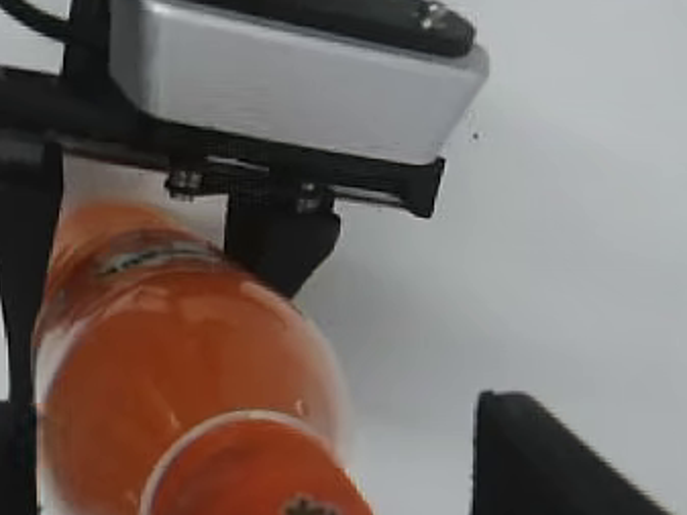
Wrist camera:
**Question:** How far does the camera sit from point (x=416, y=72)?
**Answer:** about 19.6 cm

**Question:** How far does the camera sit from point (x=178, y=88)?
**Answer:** about 18.6 cm

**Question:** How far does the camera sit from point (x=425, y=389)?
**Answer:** about 39.3 cm

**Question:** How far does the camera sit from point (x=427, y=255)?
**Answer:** about 38.6 cm

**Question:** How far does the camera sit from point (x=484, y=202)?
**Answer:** about 38.9 cm

